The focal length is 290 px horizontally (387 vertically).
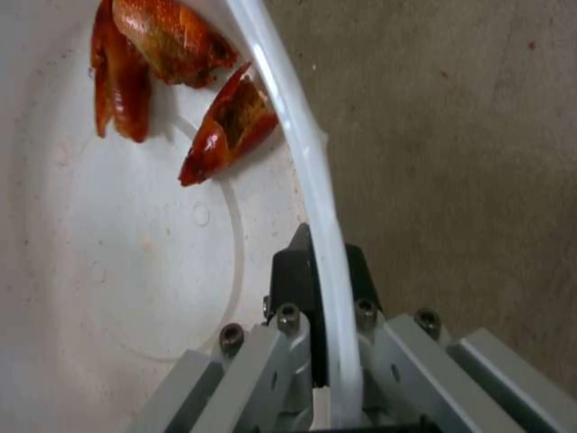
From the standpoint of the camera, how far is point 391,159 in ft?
2.271

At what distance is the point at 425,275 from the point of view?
2.402 ft

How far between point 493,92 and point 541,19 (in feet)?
0.384

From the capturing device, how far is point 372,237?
0.747 m

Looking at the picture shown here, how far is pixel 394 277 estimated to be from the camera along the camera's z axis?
76.4 cm

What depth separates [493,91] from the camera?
60.8 centimetres

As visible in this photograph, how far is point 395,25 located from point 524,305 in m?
0.570

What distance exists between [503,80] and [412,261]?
0.350 metres

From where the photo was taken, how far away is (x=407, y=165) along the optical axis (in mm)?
686

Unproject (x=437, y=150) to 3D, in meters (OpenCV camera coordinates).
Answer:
(0.336, -0.111, 0.661)

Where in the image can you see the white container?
[132,265]

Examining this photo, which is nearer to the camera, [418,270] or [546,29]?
[546,29]

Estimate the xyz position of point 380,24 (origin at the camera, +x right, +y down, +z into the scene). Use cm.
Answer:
(19.8, -31.2, 63.5)

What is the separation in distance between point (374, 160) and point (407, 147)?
3.07 inches

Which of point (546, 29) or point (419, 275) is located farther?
point (419, 275)

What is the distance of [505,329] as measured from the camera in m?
0.712

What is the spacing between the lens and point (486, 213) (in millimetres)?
663
